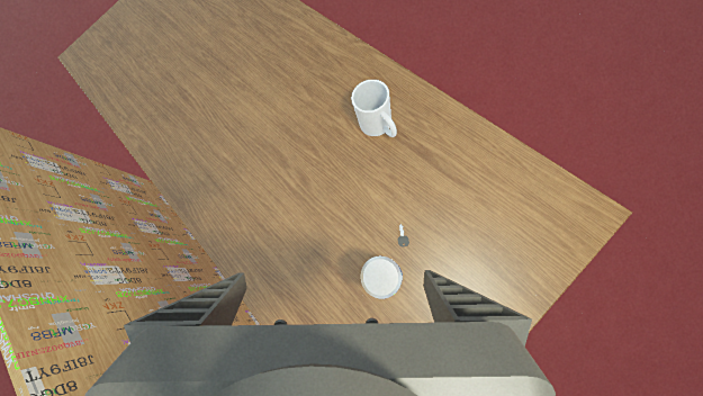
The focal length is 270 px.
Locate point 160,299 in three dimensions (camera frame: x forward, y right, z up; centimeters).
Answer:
(76.6, -54.6, -29.0)

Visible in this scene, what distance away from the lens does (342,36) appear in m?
0.630

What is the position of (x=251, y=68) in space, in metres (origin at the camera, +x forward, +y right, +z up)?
(0.658, -0.245, 0.315)

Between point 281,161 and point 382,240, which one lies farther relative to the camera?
point 281,161

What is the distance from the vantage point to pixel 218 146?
615 mm

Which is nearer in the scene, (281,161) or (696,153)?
(281,161)

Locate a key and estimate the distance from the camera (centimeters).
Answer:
(403, 237), 48.2 centimeters

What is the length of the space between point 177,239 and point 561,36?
6.600 feet

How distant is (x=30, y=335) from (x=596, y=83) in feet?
6.631

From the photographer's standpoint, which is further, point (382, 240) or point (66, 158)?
point (66, 158)

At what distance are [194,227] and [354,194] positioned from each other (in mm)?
351

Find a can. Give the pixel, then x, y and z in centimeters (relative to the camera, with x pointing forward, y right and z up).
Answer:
(381, 277), at (34.6, 3.8, -10.2)

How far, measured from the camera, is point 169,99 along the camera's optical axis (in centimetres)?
68.3

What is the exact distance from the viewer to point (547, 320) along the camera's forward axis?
105.5 cm

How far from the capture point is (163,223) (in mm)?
1105

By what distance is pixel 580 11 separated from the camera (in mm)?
1365

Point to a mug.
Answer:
(371, 100)

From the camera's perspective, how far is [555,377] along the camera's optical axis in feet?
3.294

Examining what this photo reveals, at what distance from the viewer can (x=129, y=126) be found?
2.245 feet

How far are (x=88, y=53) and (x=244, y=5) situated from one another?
1.648 feet
